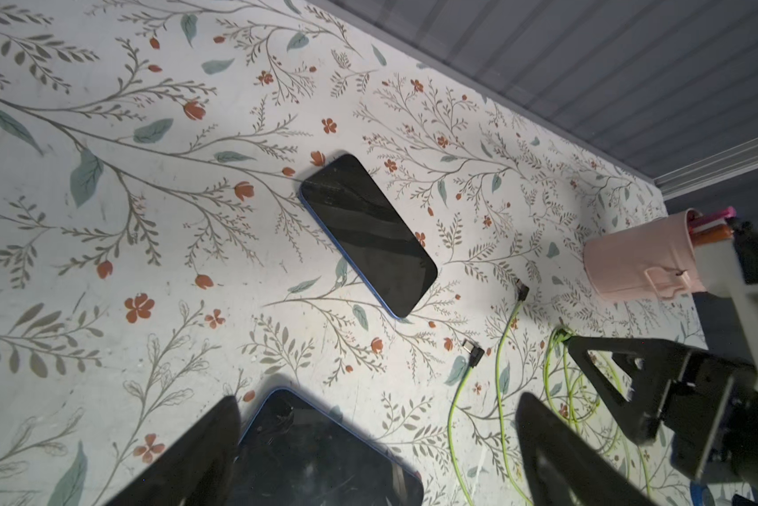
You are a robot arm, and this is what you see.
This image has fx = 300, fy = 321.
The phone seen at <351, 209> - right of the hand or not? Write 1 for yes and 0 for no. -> 0
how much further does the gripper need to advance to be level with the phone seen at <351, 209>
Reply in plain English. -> 198 millimetres along the approach axis.
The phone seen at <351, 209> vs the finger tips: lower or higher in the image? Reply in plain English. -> In the image, the phone seen at <351, 209> appears higher than the finger tips.
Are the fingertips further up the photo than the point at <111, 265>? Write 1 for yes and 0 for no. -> 0.
